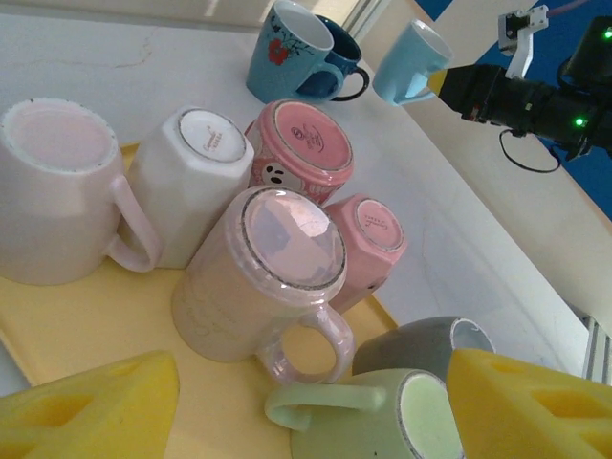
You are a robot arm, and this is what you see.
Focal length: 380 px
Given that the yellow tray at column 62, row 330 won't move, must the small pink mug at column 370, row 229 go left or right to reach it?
left
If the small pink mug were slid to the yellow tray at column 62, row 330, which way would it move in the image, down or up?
down
